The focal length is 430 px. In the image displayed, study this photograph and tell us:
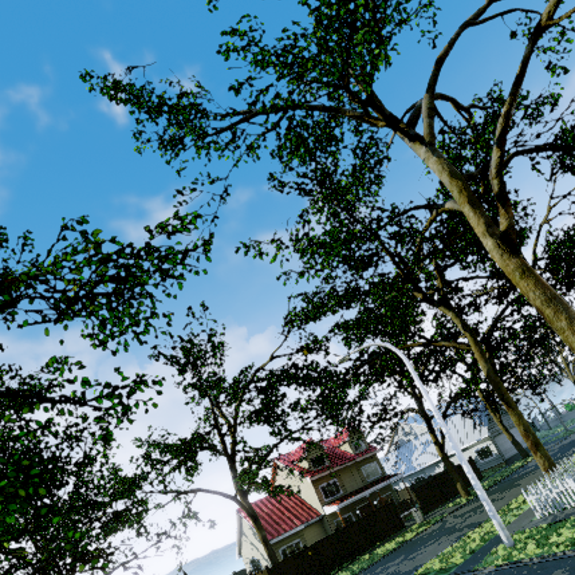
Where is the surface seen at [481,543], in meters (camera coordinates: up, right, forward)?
(-9.92, 7.53, 14.99)

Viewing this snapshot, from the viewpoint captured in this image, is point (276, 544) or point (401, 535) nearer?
point (401, 535)

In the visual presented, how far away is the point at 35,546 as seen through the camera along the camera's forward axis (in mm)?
31965

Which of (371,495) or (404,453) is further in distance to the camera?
(404,453)

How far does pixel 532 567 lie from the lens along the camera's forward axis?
34.3 feet

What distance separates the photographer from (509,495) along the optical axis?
22.7m

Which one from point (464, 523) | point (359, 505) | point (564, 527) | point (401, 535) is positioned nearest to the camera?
point (564, 527)

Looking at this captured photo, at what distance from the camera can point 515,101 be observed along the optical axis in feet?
55.1

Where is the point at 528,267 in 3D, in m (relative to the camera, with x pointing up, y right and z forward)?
(0.71, 9.47, 16.28)

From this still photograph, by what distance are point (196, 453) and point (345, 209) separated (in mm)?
21146

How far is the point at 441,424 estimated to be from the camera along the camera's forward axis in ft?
48.6

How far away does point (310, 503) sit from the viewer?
113ft

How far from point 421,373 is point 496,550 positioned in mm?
21170

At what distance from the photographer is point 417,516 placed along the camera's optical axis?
28095 mm

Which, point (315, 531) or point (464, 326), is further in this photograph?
point (315, 531)

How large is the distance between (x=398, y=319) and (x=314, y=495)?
19.0m

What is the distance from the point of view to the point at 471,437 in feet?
136

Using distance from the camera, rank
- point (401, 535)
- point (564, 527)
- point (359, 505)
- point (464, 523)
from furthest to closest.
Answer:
1. point (359, 505)
2. point (401, 535)
3. point (464, 523)
4. point (564, 527)

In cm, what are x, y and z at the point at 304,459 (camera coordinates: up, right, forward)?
(-1460, 155, 3464)

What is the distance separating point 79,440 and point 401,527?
87.7 ft

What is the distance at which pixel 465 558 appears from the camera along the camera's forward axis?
14206 millimetres

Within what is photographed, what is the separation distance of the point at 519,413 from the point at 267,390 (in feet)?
60.4

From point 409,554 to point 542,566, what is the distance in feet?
38.5
